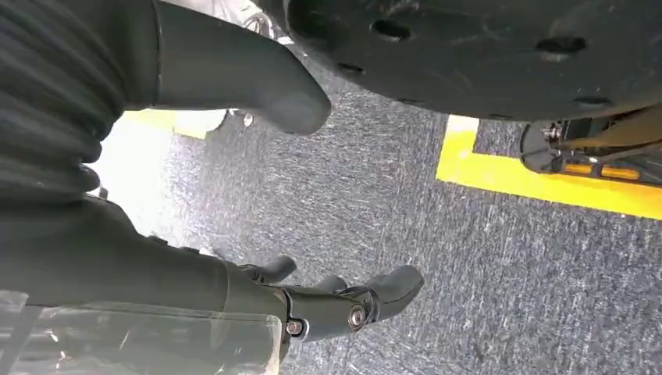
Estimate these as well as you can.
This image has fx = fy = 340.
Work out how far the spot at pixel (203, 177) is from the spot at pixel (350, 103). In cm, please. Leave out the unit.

60.2

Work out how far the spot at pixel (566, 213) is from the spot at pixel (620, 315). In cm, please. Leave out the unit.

11.8

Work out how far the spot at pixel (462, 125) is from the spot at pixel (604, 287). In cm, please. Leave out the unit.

26.2

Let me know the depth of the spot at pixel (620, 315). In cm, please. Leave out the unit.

36.0

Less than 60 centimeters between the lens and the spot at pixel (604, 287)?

Yes.

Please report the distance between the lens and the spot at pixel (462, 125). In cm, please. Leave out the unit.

49.3

